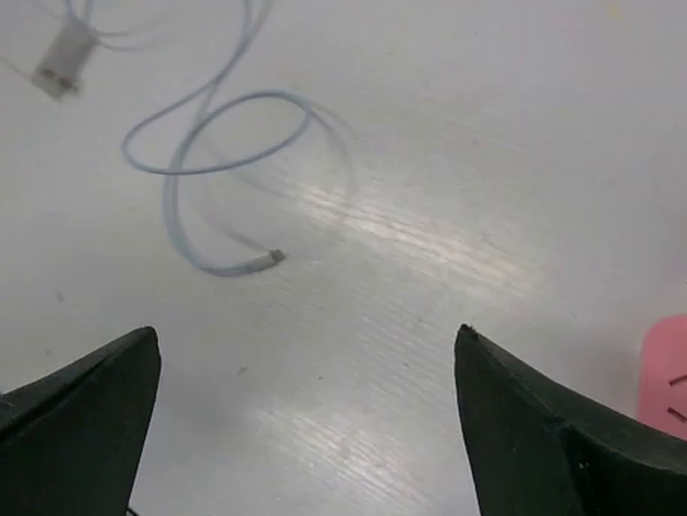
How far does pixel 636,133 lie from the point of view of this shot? Its depth is about 295 mm.
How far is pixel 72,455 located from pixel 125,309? Around 313 mm.
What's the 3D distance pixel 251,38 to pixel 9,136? My estimate is 236 mm.
